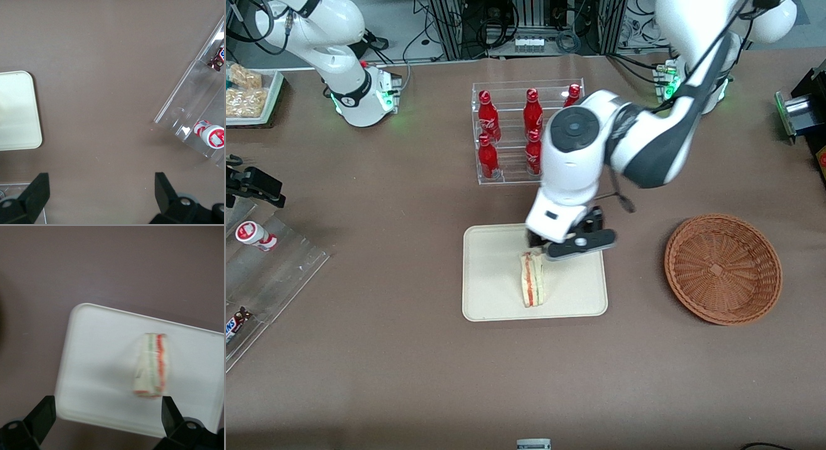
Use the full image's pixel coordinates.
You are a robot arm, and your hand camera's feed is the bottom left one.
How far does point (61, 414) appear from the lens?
0.418m

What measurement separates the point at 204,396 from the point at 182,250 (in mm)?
339

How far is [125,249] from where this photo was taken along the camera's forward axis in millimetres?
405

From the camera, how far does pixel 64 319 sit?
0.415m

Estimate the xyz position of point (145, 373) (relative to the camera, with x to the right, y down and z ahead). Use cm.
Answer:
(7.7, 8.0, 40.6)

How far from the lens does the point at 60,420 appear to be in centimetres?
42.1

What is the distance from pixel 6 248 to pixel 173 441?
0.490 metres

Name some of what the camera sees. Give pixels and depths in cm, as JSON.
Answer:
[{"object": "tray", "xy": [94, 365], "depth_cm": 41.3}]

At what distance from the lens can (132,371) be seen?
41.0cm

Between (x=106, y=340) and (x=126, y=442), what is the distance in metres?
0.242

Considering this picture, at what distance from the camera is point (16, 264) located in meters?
0.415

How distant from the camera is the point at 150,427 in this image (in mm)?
412

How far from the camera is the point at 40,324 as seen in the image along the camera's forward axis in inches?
16.41

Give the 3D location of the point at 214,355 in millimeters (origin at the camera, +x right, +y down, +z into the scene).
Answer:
(237, 40, 400)

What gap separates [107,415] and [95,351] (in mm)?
150
